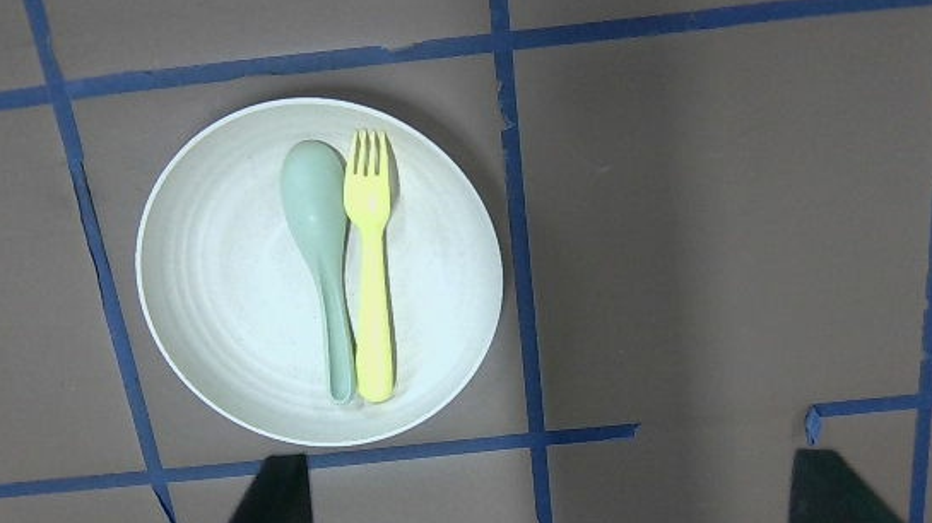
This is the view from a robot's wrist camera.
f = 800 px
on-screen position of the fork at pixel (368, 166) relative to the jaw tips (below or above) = Above.
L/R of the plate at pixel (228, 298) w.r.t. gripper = Left.
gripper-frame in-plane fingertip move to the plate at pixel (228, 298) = Left: 17.0 centimetres and down: 3.5 centimetres.
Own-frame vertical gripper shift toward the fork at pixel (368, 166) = Up.
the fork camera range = 43.0 centimetres.
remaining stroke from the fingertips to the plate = 29.9 centimetres.
